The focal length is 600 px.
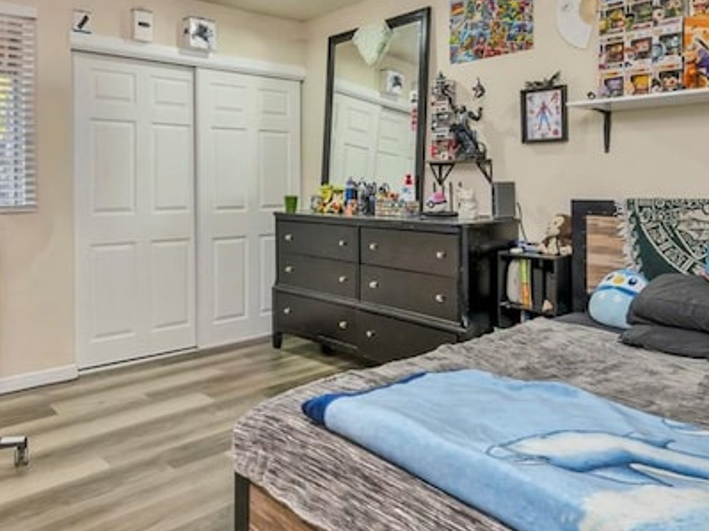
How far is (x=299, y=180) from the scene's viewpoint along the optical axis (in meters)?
4.82

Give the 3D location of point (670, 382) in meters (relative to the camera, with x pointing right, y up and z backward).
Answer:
(0.95, -0.35, -1.72)

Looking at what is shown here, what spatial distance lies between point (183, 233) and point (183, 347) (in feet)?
2.63

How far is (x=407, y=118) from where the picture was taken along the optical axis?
12.6 feet

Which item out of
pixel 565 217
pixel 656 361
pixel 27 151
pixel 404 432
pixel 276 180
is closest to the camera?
pixel 404 432

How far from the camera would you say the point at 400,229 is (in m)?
3.30

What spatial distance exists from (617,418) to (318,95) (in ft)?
12.4

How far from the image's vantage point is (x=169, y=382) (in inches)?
146

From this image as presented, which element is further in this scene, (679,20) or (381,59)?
(381,59)

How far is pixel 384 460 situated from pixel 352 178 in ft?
10.3

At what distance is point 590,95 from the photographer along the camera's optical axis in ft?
9.40

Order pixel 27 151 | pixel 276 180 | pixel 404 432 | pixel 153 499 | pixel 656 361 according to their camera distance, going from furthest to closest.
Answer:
pixel 276 180
pixel 27 151
pixel 153 499
pixel 656 361
pixel 404 432

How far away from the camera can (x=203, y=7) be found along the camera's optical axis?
422 centimetres

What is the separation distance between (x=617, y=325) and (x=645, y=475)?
1.52m

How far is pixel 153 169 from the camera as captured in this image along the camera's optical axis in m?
4.13

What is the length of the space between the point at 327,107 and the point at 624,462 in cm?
377

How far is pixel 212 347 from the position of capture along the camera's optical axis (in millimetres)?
4460

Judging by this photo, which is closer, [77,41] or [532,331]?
[532,331]

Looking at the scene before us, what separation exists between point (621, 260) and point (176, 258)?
294 centimetres

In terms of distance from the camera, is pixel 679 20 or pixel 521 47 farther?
pixel 521 47

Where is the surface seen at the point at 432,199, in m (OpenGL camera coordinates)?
(0.48, 0.40, -3.59)

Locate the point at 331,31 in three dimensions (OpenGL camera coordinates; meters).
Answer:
(-0.16, 1.74, -4.44)

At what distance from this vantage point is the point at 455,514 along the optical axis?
1.06m
